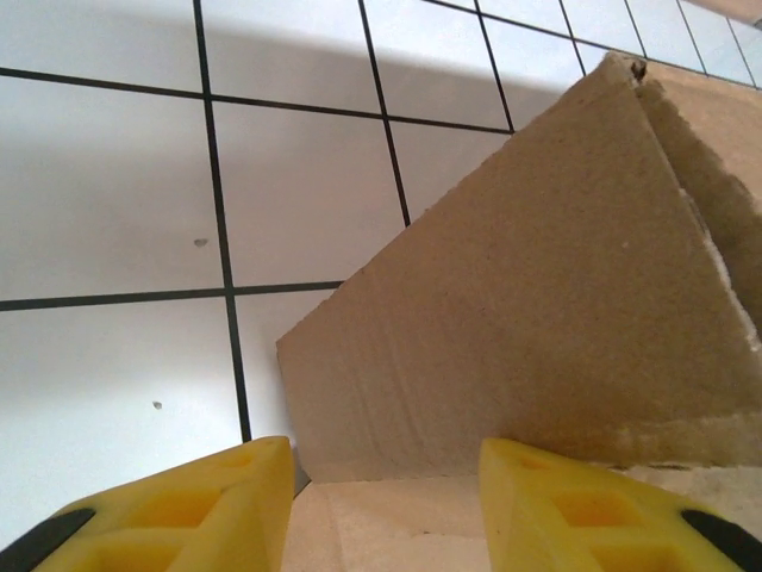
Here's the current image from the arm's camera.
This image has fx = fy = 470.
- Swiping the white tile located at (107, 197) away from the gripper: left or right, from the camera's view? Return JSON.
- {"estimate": "left"}
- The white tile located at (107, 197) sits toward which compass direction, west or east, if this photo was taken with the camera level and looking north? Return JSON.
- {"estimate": "west"}
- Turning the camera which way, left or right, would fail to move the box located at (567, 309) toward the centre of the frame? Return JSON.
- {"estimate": "left"}
